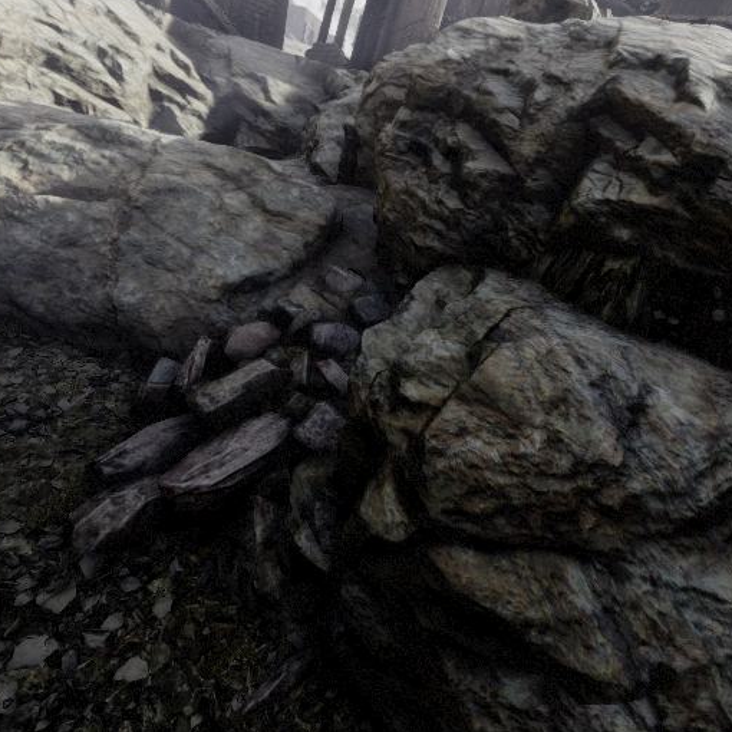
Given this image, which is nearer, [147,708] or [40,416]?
[147,708]

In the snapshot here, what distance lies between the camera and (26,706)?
343cm

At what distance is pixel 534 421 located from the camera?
328cm

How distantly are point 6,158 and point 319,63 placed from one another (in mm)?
13498

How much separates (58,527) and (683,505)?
17.4 feet

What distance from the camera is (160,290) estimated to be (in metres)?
6.92

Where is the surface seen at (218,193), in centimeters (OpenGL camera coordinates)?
(-236, 282, -743)

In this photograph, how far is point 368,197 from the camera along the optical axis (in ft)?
30.2

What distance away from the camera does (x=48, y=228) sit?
6901 millimetres

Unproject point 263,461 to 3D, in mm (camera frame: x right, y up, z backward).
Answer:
(-1040, -968, -4889)

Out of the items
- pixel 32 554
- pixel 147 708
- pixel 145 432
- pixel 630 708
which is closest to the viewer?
pixel 630 708

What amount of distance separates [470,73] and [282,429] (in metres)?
5.48

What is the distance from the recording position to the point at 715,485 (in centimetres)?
322

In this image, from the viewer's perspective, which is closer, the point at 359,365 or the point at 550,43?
the point at 359,365

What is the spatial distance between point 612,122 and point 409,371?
371 centimetres

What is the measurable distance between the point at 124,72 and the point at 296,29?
70.1 m

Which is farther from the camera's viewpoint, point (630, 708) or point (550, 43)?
point (550, 43)

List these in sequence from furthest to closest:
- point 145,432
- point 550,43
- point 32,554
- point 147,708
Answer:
1. point 550,43
2. point 145,432
3. point 32,554
4. point 147,708

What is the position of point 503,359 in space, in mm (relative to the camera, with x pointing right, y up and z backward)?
(1074, 56, -3514)

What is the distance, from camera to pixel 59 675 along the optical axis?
3.65 meters

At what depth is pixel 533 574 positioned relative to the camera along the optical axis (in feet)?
10.3

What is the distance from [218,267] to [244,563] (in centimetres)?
434

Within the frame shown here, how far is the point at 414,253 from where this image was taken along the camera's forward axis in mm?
6225
